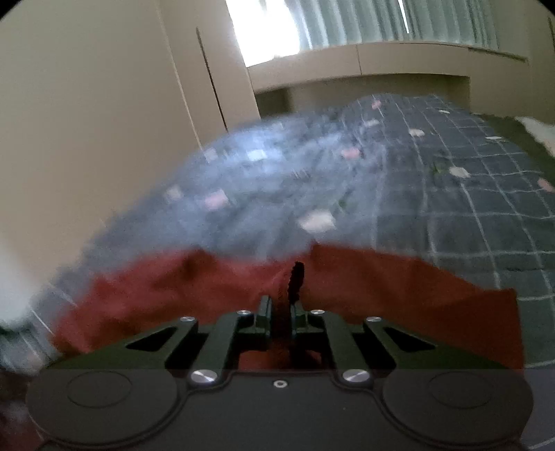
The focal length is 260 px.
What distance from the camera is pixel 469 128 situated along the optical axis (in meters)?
0.50

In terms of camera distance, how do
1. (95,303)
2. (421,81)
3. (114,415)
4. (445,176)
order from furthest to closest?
(421,81) > (445,176) > (95,303) > (114,415)

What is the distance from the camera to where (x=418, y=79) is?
3.997ft

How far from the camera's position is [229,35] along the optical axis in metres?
1.27

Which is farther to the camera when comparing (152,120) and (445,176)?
(152,120)

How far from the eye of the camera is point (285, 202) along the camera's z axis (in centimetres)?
42.1

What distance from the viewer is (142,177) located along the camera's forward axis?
1.39m

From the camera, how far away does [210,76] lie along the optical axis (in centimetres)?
149.2

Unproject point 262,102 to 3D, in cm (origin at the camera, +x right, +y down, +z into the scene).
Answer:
(-13.6, -94.2, 162.1)

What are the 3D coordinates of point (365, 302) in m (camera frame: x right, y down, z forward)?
(0.070, 0.053, 0.207)

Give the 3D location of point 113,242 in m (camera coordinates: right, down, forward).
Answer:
(-0.356, 0.007, 0.466)

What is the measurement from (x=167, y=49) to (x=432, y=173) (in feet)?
6.46

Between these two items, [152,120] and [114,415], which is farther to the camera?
[152,120]

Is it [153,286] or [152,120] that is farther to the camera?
[152,120]

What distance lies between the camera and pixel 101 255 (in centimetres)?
43.5

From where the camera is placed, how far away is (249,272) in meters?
0.30

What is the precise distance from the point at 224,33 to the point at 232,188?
57.60 inches

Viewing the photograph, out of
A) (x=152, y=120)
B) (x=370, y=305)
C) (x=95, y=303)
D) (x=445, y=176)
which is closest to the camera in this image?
(x=370, y=305)

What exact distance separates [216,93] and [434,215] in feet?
5.69

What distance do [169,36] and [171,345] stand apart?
212.9 centimetres

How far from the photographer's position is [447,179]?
1.132 ft

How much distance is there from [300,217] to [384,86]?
1.49 metres

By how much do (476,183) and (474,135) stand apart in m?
0.27
